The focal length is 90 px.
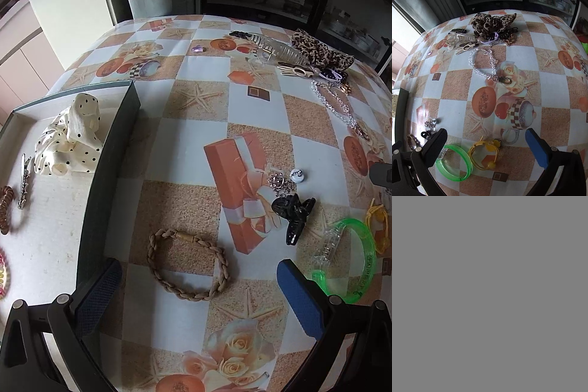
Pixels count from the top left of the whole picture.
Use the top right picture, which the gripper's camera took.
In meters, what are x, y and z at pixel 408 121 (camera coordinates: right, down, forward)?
(-0.231, 0.064, 0.180)

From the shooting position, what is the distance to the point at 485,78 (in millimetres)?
167

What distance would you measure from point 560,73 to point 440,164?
0.996 ft

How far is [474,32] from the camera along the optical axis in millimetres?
181

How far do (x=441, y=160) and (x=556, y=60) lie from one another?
1.045 feet

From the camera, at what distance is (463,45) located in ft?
0.67

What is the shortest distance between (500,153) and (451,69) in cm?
19.5

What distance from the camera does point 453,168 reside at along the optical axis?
0.13m

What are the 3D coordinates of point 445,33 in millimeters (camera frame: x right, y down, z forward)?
(-158, -239, 253)

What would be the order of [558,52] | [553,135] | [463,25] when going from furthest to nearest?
[463,25], [558,52], [553,135]

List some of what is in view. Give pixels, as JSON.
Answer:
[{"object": "leopard scrunchie", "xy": [492, 22]}, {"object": "clear bead chain", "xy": [484, 63]}, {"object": "yellow cord bracelet", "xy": [484, 152]}, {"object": "green bangle", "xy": [453, 162]}]

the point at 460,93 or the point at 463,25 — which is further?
the point at 463,25

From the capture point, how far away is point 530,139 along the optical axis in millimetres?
88

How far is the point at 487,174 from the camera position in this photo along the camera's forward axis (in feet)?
0.39

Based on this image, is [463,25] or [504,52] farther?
[463,25]

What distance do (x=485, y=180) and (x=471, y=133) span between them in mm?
95

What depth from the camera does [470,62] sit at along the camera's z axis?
0.607 ft

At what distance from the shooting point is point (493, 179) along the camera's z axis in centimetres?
11.5
